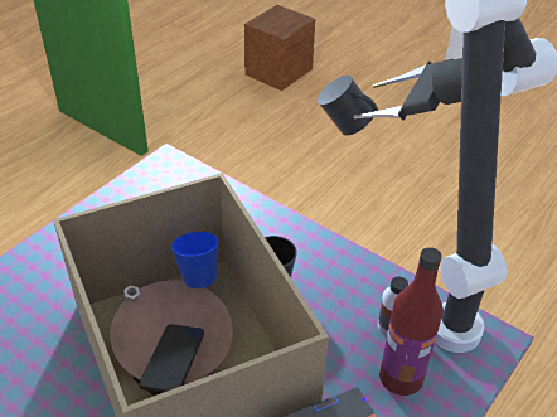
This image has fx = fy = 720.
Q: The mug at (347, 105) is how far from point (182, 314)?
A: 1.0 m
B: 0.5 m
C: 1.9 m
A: B
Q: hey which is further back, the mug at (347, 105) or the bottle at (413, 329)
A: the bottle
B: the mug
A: B
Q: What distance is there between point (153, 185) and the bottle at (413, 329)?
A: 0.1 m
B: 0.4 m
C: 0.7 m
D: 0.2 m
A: C
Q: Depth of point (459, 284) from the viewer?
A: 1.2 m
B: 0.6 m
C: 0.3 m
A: A
